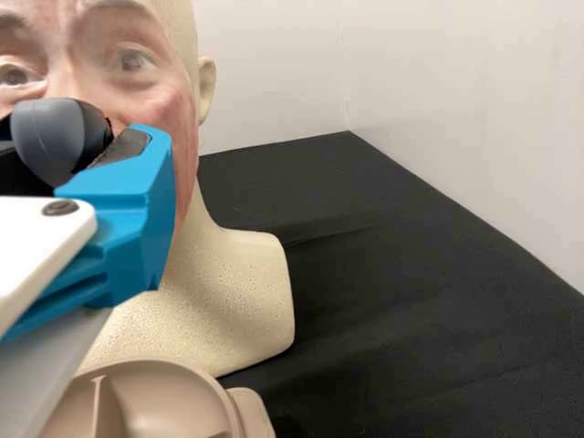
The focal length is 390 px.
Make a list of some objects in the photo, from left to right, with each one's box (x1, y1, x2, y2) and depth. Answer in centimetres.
- mannequin head: [0, 0, 215, 225]; 21.5 cm
- beige divided plate: [41, 360, 275, 438]; 29.1 cm

